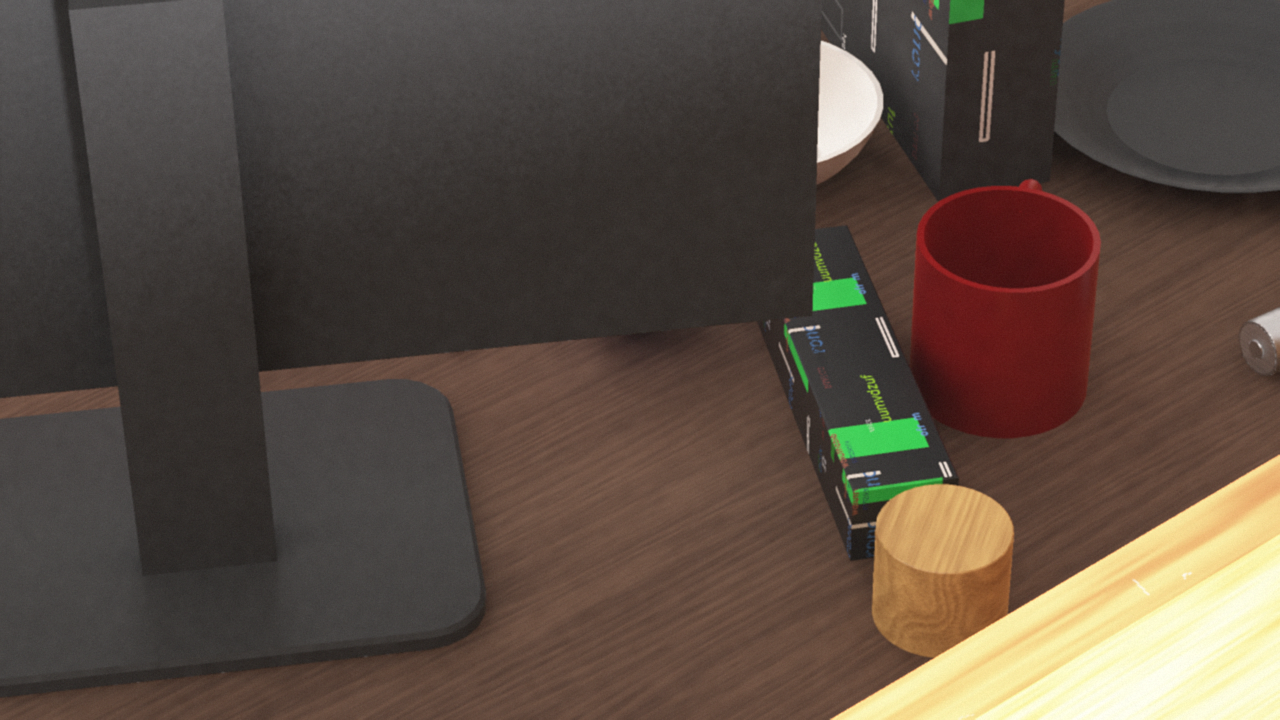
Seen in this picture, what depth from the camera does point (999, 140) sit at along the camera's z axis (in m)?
1.578

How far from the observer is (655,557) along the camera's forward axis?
1390 millimetres

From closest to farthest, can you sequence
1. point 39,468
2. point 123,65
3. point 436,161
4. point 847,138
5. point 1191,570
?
point 1191,570 → point 123,65 → point 436,161 → point 39,468 → point 847,138

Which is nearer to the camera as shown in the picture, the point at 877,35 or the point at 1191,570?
the point at 1191,570

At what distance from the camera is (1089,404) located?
146.8 cm

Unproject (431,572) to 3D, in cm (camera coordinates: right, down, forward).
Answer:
(-8.5, 8.7, 136.8)

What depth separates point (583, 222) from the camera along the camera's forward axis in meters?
1.328

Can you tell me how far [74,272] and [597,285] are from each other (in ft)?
0.681

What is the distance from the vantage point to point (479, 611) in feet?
4.435

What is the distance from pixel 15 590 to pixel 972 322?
0.413m

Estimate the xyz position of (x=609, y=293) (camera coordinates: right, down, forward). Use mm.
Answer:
(-12, -27, 1351)

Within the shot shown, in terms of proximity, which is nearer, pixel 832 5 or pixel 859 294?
pixel 859 294

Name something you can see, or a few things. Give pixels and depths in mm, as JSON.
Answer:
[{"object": "cylinder", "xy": [940, 567], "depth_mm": 1314}, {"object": "mug", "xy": [998, 333], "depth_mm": 1416}]

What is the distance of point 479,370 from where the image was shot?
1.491 metres

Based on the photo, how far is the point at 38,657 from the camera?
1.330 metres

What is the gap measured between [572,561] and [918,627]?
15.1cm

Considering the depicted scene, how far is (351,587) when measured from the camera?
4.466 ft

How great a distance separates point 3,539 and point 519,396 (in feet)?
0.773
